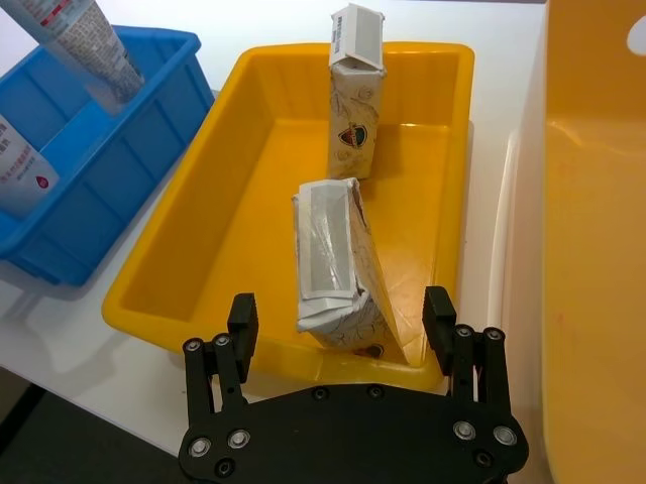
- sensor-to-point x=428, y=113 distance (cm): 29.3
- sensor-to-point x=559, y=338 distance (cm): 22.0
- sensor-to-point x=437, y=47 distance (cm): 25.3
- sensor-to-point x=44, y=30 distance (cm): 29.4
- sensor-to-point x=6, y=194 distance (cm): 29.2
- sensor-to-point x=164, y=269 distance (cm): 24.1
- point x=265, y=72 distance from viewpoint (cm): 29.2
